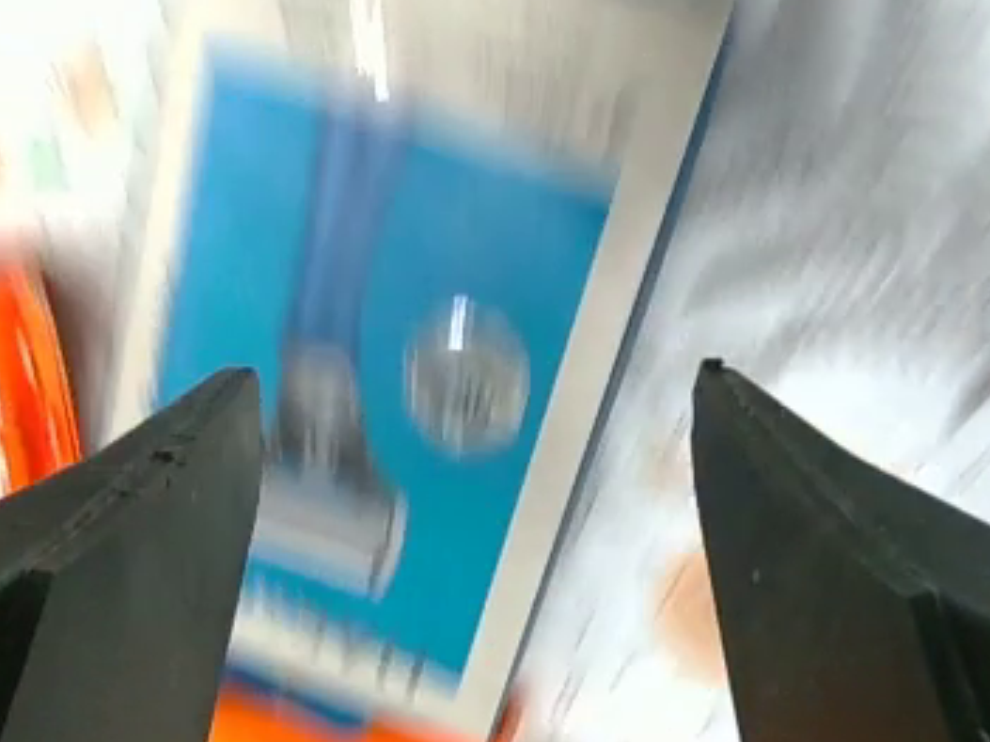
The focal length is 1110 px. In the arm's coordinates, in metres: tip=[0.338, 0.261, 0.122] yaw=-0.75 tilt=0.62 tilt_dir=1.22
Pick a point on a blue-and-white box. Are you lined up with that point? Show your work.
Blue-and-white box: pixel (424, 131)
Going straight down, the gripper lands at: (586, 234)
Error right in the image ~ -0.033 m
Error up in the image ~ 0.018 m
Image right, in the arm's axes = (cos(yaw), sin(yaw)) = (cos(-0.75), sin(-0.75)) = (0.732, -0.682)
Image up, in the arm's axes = (-sin(yaw), cos(yaw)) = (0.682, 0.732)
Move = error right * image right + error up * image up = -0.033 * (0.732, -0.682) + 0.018 * (0.682, 0.732) = (-0.012, 0.036) m
Target = tip + move = (0.338, 0.261) + (-0.012, 0.036) = (0.326, 0.297) m
Length of the move = sqrt((-0.012)**2 + 0.036**2) = 0.038 m
Lined up (within 0.02 m)? 0.038 >= 0.02, so no
